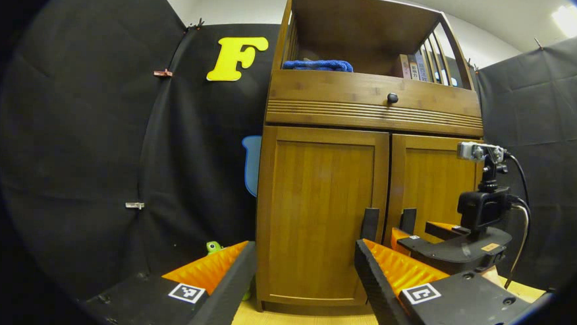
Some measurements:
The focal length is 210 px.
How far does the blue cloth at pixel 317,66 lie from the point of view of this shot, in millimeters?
495
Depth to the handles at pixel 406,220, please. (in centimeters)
39.5
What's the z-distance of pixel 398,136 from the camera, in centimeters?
41.7
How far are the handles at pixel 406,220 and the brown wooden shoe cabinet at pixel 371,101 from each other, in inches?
12.4
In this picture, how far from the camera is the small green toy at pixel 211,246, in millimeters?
565
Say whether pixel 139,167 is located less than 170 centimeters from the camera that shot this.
yes
